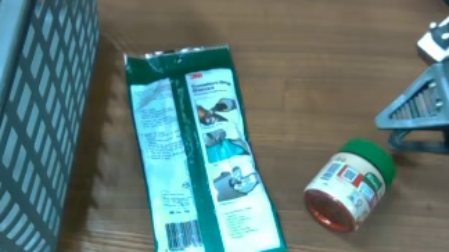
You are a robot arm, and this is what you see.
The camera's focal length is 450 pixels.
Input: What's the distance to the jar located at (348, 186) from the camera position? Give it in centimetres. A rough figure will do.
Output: approx. 44 cm
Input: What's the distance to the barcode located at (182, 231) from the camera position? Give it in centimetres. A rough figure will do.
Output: approx. 47 cm
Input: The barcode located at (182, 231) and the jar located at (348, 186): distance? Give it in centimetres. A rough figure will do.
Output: approx. 18 cm
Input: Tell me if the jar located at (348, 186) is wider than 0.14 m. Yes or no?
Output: no
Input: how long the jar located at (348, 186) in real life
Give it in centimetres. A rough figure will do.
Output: approx. 10 cm
